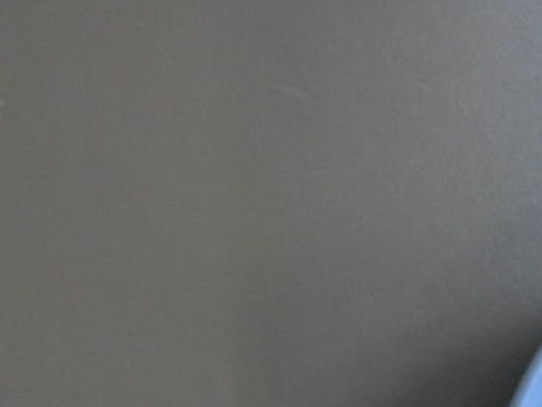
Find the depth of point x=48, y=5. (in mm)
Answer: 214 mm
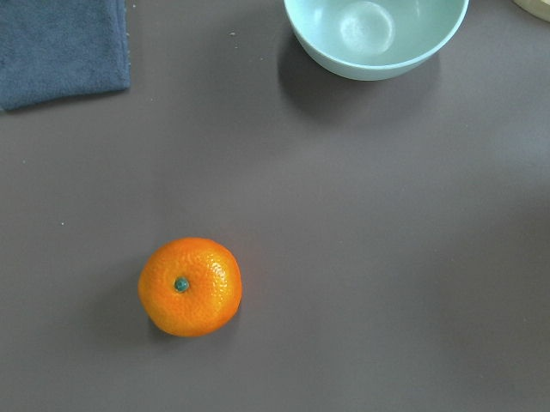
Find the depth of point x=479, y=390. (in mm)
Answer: 292 mm
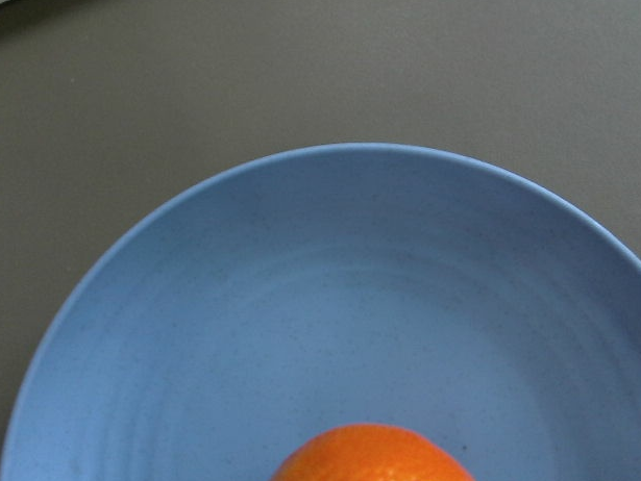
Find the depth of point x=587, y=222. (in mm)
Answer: 154 mm
